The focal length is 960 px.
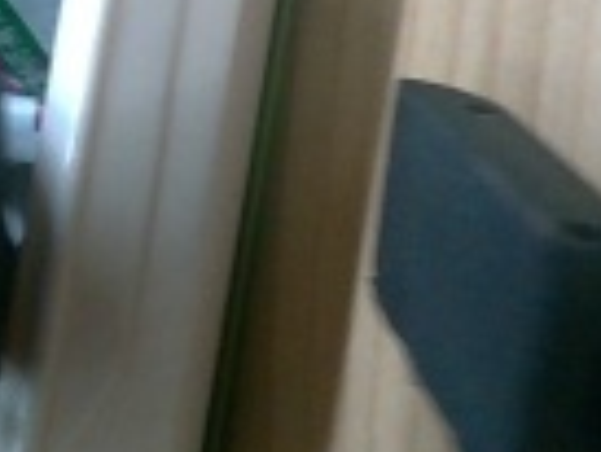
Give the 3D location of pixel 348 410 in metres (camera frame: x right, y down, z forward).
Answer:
(0.006, 0.027, 0.146)

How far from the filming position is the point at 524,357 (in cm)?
7.8

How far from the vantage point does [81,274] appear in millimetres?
85

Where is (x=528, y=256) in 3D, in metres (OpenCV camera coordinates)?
(0.017, 0.002, 0.077)

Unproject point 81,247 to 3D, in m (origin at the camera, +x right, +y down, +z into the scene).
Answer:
(-0.020, 0.002, 0.084)

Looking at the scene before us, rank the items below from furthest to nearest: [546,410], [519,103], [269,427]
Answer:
[269,427]
[519,103]
[546,410]

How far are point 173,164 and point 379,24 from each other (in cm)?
6.6

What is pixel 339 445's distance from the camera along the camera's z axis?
0.146m

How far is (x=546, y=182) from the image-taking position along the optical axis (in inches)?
3.27

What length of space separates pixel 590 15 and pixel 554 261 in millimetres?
60

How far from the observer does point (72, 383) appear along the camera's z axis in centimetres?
8.6

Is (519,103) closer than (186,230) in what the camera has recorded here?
No

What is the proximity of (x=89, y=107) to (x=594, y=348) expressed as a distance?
0.044m

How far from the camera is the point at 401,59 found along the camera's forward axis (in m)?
0.144

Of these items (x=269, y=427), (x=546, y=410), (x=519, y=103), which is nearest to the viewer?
(x=546, y=410)

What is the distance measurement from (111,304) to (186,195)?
0.013 meters

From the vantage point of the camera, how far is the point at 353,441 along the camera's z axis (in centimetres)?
14.5

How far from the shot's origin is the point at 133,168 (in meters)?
0.087

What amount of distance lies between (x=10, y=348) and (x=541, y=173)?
4.8 centimetres

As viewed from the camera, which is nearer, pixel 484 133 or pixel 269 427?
pixel 484 133

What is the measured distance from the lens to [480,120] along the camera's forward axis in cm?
9.6

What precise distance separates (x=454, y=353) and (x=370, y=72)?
0.067m

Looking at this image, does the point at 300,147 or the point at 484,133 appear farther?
the point at 300,147
